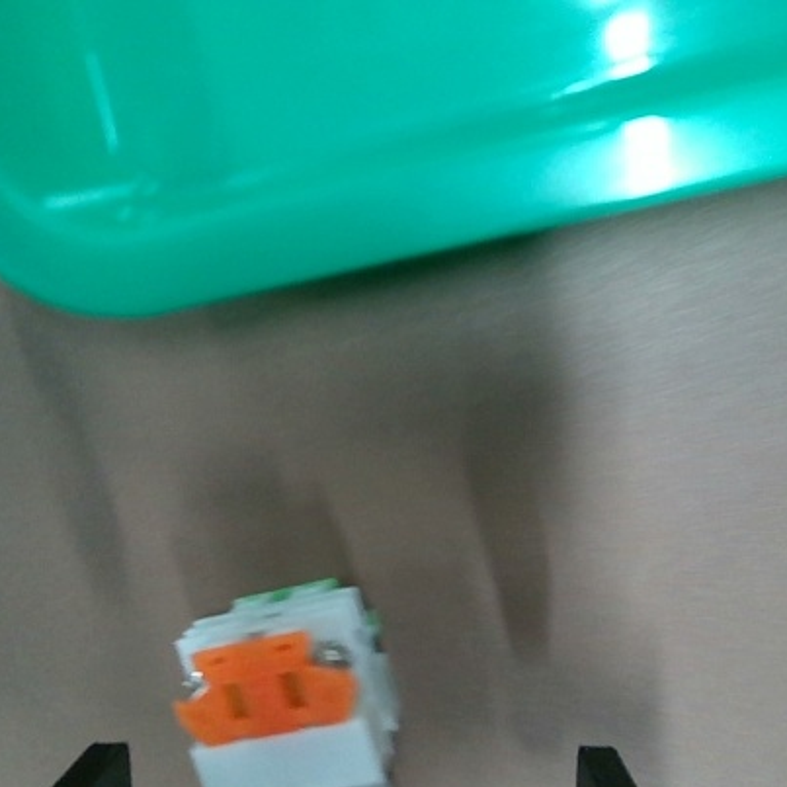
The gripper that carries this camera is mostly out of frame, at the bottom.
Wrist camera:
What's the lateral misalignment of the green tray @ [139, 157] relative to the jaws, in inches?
left: 1.6

